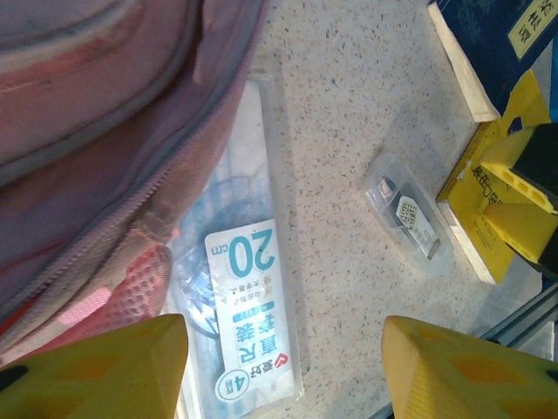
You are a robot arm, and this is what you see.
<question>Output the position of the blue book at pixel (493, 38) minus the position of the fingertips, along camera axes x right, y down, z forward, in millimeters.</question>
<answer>206, -199, 232</answer>
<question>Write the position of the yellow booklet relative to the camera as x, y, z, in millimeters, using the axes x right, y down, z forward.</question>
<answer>193, -22, 337</answer>
